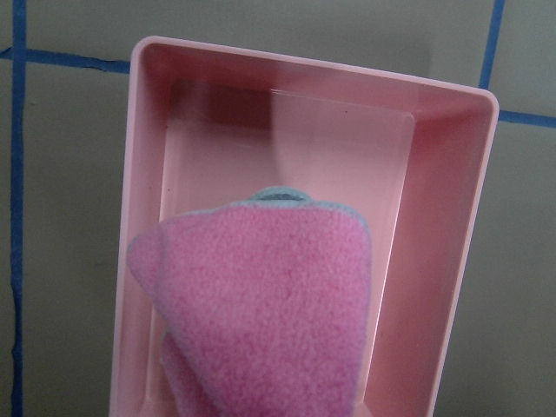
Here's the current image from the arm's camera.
depth of the bin at column 444, row 261 = 0.313 m.
nearer to lens (the cloth at column 270, row 305 / point column 336, row 91) = The cloth at column 270, row 305.
point column 465, row 132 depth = 0.303 m.
point column 218, row 387 camera range = 0.105 m.
point column 300, row 400 distance from viewpoint = 0.102 m.
sensor-to-point column 249, row 195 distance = 0.367 m.
point column 279, row 315 depth from viewpoint = 0.106 m.
sensor-to-point column 2, row 170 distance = 0.334 m.
